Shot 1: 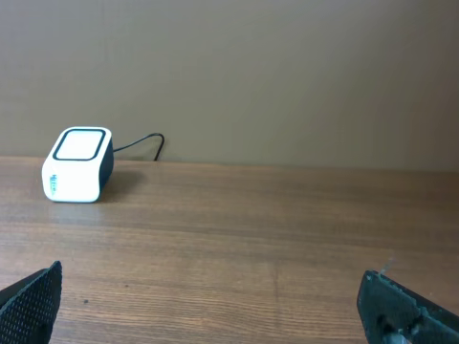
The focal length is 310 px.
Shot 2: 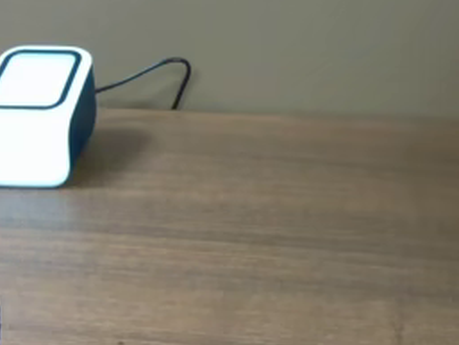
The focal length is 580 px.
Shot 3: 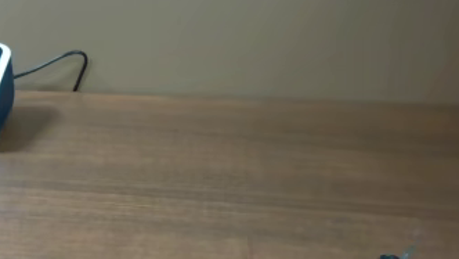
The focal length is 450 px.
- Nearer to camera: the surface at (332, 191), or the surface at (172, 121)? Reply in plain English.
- That would be the surface at (332, 191).
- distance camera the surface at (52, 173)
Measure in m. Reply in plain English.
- It's roughly 0.432 meters from the lens.
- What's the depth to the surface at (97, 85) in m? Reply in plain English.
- 0.619 meters, roughly.
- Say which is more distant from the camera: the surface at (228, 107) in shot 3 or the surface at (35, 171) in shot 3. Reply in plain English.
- The surface at (228, 107) in shot 3, by depth.
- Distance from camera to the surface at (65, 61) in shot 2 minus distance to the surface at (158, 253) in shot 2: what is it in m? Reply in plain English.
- by 0.111 meters
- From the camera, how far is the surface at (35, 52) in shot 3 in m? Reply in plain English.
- It's about 0.585 meters away.
